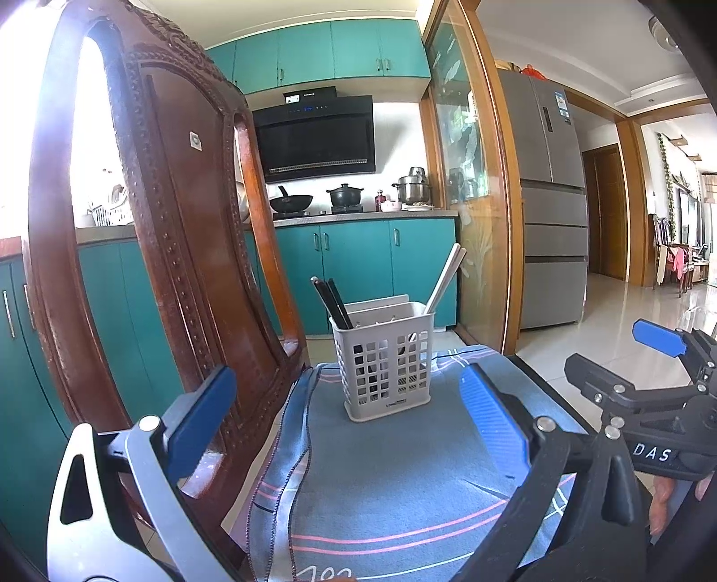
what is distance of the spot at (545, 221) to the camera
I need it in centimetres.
140

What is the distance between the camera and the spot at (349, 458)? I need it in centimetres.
29

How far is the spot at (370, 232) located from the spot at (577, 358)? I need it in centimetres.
156

